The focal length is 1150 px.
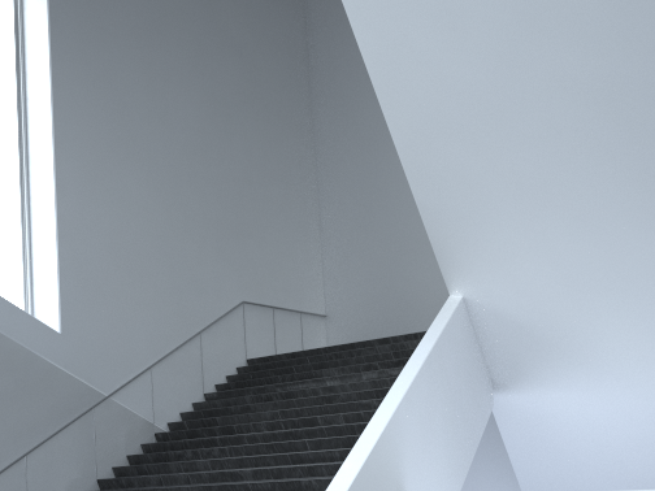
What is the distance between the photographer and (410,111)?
13.5 metres

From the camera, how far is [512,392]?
1729 centimetres

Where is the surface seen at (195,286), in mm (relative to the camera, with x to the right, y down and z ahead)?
(-2335, 738, 20684)

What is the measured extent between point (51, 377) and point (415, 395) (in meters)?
6.45

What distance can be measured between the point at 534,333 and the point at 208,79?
30.3 ft

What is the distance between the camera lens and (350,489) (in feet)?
34.0

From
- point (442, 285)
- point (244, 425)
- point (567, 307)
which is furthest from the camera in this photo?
point (442, 285)

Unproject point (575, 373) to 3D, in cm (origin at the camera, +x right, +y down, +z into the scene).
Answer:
(346, 179, 1587)

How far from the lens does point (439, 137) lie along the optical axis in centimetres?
1359

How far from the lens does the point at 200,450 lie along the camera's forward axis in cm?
1702

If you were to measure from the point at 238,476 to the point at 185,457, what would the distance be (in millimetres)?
2137

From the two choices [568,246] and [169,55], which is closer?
[568,246]

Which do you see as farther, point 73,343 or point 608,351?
point 73,343

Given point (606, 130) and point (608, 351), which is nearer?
point (606, 130)

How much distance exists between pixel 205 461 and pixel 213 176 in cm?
695

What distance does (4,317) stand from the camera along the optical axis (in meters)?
16.3

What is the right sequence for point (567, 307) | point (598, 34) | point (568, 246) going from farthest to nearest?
1. point (567, 307)
2. point (568, 246)
3. point (598, 34)

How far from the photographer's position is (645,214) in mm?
12571

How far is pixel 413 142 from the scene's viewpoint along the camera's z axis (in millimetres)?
13953

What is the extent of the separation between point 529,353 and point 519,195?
3403 millimetres

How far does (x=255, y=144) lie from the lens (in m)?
23.3

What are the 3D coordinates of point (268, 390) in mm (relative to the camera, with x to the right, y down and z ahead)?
(-988, 2432, 19306)

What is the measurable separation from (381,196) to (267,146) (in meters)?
2.59
